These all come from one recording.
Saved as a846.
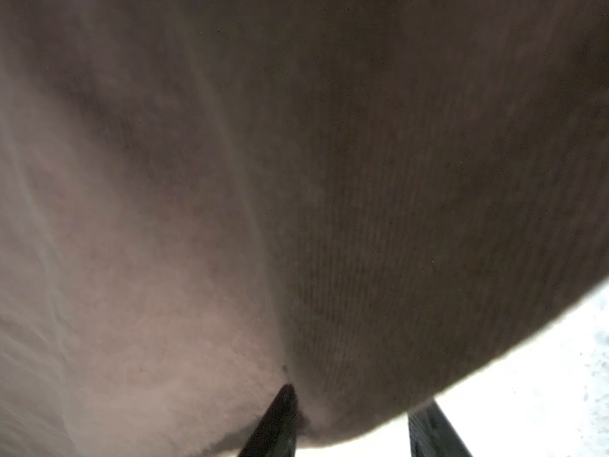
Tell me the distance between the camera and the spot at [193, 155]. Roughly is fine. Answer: 9 centimeters
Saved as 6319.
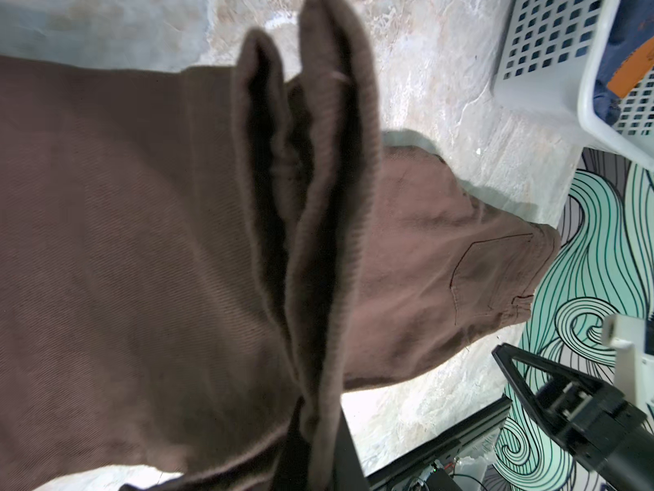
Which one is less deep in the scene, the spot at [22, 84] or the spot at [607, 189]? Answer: the spot at [22, 84]
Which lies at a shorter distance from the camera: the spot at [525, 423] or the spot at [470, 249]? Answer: the spot at [470, 249]
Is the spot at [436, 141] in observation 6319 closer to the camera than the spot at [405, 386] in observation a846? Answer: no
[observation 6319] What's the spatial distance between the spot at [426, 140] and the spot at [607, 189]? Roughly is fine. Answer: 50 centimeters
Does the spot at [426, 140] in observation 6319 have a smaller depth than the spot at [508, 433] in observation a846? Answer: no
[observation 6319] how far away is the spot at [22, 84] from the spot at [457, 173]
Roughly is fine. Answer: 37 centimeters
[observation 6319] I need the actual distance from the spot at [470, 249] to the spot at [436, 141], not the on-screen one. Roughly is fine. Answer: 14 centimeters
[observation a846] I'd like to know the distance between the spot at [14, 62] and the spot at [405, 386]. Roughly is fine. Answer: 14 centimeters
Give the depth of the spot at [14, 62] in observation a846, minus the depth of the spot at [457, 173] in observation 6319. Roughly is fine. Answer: -25 centimeters
